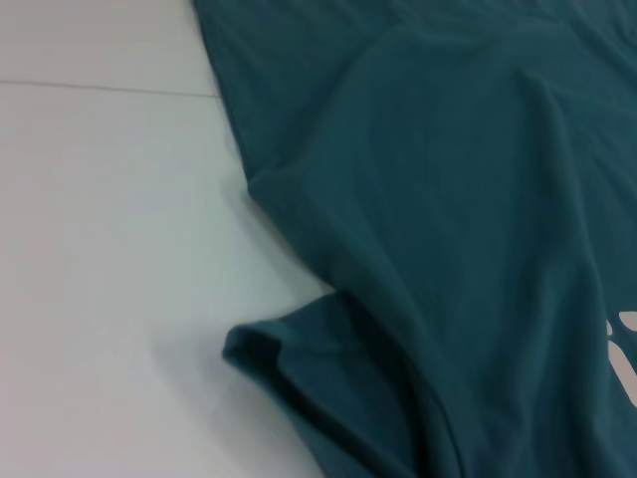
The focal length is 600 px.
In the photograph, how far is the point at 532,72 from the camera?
46.2cm

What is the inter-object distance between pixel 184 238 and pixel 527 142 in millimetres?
240

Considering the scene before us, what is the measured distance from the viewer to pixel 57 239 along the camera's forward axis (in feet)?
0.773

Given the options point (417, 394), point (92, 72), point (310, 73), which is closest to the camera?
point (417, 394)

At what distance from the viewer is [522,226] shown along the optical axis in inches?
12.65

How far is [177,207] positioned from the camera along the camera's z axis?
10.44 inches

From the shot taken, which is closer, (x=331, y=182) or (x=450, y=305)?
(x=450, y=305)

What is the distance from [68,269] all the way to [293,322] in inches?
3.43

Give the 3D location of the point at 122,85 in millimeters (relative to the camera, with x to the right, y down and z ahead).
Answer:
(-97, -80, 312)

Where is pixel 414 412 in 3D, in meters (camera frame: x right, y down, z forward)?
(0.039, 0.064, 0.230)

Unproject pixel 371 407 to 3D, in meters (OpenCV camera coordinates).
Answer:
(0.022, 0.061, 0.226)

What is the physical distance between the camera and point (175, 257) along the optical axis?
24.7 cm

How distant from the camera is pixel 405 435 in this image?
0.729ft

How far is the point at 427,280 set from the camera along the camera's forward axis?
0.266 metres

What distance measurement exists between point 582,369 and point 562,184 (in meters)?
0.145

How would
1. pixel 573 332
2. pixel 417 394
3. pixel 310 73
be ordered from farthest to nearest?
pixel 310 73 > pixel 573 332 > pixel 417 394

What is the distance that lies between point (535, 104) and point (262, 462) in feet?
1.087

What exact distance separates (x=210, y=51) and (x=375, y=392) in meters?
0.224

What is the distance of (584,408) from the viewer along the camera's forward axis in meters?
0.236

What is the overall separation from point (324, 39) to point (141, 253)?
0.741 feet

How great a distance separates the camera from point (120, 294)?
228mm

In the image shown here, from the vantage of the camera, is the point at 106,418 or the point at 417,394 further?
the point at 417,394

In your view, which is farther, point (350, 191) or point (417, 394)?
point (350, 191)
